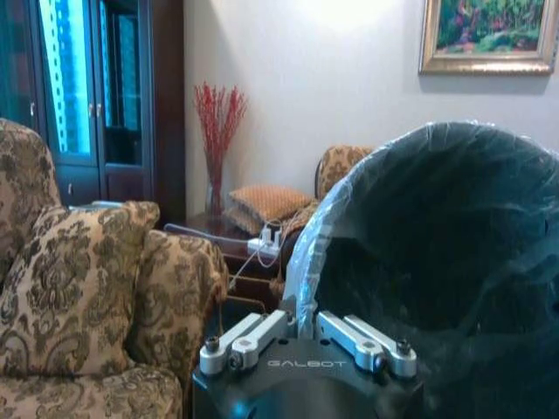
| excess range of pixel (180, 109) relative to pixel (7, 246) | 137 cm |
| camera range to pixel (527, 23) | 180 cm |
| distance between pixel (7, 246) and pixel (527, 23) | 278 cm |
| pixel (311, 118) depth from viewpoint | 214 cm |
